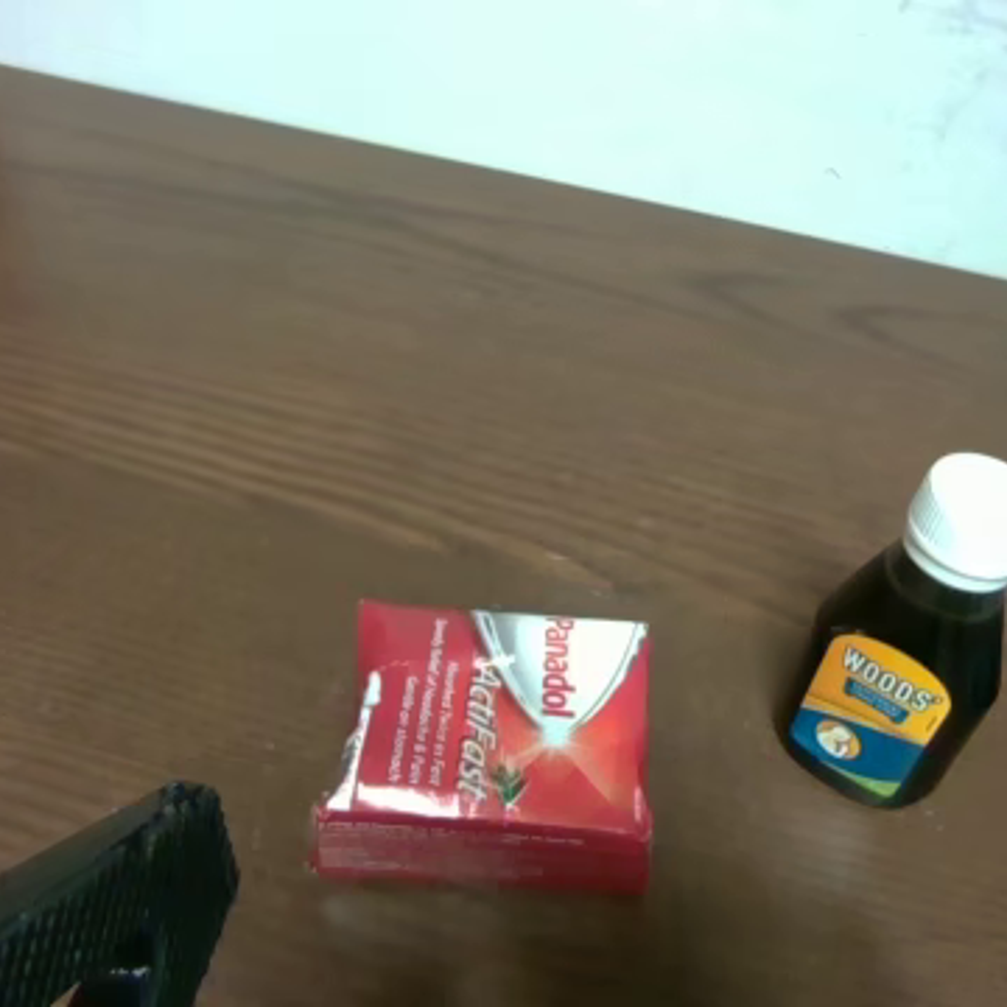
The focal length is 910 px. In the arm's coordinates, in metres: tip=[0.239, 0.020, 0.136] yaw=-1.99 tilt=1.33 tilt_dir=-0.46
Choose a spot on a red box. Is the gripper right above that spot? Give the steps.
Red box: at (485, 742)
Spot straight below the gripper: below the image
Offset right in the image: about -0.020 m
Offset up in the image: about 0.091 m
Image right, in the arm's axes = (cos(yaw), sin(yaw)) = (cos(-1.99), sin(-1.99)) = (-0.407, -0.913)
Image up, in the arm's axes = (-sin(yaw), cos(yaw)) = (0.913, -0.407)
Move = offset right * image right + offset up * image up = -0.020 * (-0.407, -0.913) + 0.091 * (0.913, -0.407) = (0.091, -0.019) m
Target = tip + move = (0.239, 0.020) + (0.091, -0.019) = (0.330, 0.001) m
Length of the move = sqrt(0.091^2 + (-0.019)^2) = 0.093 m
Lined up (within 0.02 m)? 0.093 >= 0.02, so no
